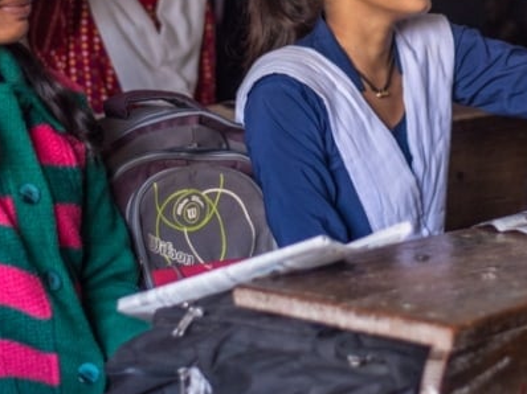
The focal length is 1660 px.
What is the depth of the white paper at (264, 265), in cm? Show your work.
Opposite edges: (117, 311), (411, 224)
True span ≈ 40.0 cm
Apparent span = sqrt((411 - 117)^2 + (311 - 224)^2) = 307 px
Distance = focal length * true span / apparent span = 1660 * 40.0 / 307 = 216.3 cm
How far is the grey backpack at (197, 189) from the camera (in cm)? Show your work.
Opposite edges: (145, 90), (199, 273)
True span ≈ 31.2 cm
Apparent span = sqrt((199 - 145)^2 + (273 - 90)^2) = 191 px
Distance = focal length * true span / apparent span = 1660 * 31.2 / 191 = 271.2 cm
